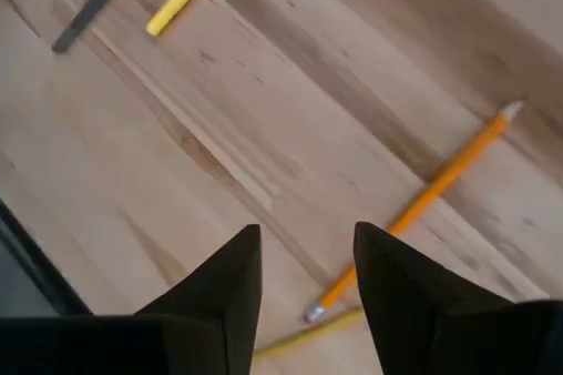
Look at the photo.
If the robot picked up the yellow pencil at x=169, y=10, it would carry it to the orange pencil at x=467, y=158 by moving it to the right in the frame.
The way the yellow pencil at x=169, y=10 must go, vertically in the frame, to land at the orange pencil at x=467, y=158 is down.
